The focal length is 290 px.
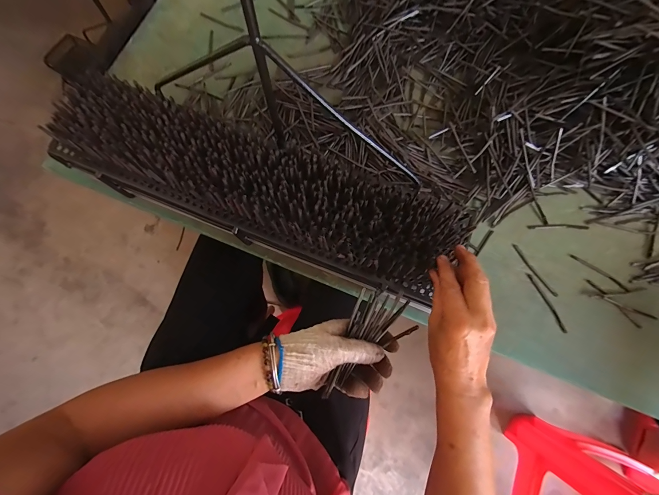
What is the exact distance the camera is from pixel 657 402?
41.2cm

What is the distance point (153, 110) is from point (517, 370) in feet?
4.031

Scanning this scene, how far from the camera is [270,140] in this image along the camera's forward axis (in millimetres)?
388

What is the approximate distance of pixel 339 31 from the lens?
581 millimetres

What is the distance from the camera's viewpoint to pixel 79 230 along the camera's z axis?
112.9 centimetres

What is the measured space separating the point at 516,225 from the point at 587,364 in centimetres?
22.3

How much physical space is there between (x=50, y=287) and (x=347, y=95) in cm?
127.0

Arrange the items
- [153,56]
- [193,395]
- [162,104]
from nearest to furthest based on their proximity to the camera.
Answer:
[193,395] → [162,104] → [153,56]

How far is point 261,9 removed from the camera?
1.940 feet

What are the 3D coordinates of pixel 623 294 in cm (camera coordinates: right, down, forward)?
(45.5, 7.3, 45.2)

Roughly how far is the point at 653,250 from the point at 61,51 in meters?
1.844

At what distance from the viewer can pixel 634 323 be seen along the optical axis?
0.445 m

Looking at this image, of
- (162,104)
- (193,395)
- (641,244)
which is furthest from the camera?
(641,244)

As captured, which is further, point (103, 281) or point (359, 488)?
point (103, 281)

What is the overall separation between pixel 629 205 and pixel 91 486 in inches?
30.23

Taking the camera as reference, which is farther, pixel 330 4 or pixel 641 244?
pixel 330 4

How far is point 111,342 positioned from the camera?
105.2 centimetres

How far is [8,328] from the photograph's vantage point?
1.056 metres

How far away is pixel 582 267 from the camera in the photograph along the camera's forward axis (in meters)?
0.462

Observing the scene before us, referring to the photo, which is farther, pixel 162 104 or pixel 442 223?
pixel 162 104

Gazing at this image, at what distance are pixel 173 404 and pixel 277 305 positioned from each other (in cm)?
73.6

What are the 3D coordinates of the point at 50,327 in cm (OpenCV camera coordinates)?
(-101.3, 29.0, 105.7)

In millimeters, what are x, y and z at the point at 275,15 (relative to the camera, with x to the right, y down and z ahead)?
(-111, -475, 597)
